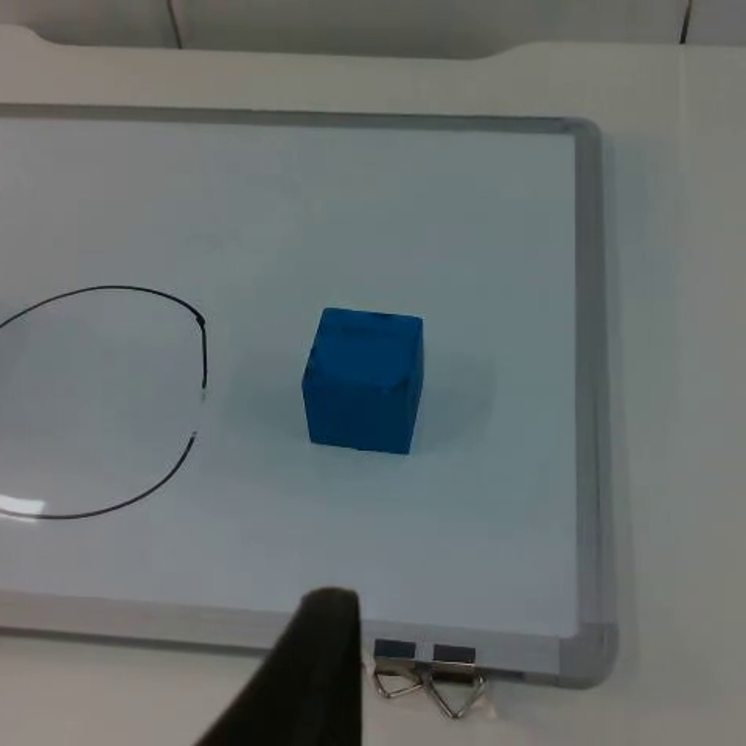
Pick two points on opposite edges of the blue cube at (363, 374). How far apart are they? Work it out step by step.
Physical span ≈ 6.6 cm
Edge pixels: (355, 448), (370, 313)
Span in the image = √((370 - 355)² + (448 - 313)²) = 136 px
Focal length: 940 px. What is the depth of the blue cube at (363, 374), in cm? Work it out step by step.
Depth = focal length × physical span / span in the image = 940 × 6.6 / 136 = 45.6 cm
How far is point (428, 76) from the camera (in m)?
0.69
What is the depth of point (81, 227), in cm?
58.8
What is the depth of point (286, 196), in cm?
59.8
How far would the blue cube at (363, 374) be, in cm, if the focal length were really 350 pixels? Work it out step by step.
Depth = focal length × physical span / span in the image = 350 × 6.6 / 136 = 17.0 cm
